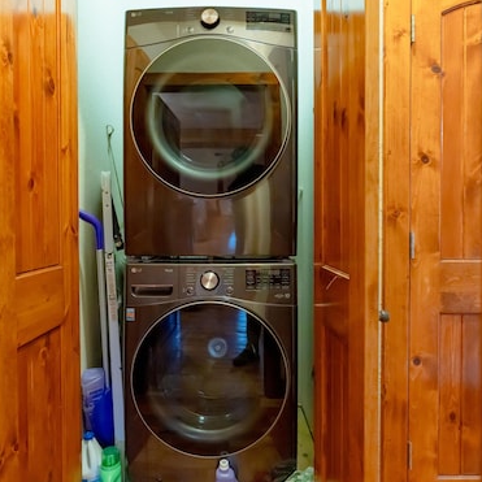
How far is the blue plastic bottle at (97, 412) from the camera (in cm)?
160.4
